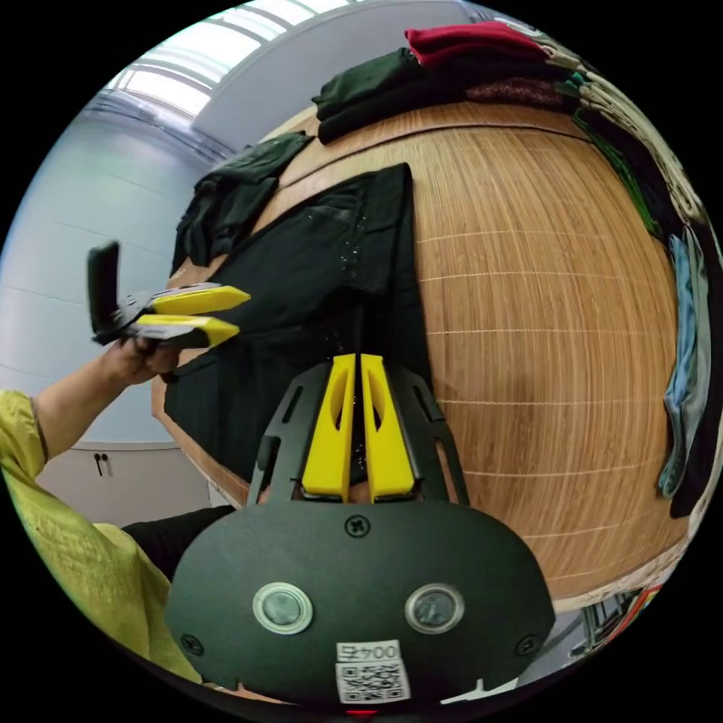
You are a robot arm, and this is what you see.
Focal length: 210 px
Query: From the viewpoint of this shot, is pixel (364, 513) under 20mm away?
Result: no
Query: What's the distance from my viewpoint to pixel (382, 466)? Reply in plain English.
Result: The camera is separated from pixel (382, 466) by 66mm.
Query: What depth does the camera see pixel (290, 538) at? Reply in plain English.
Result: Pixel (290, 538) is at a depth of 41mm.
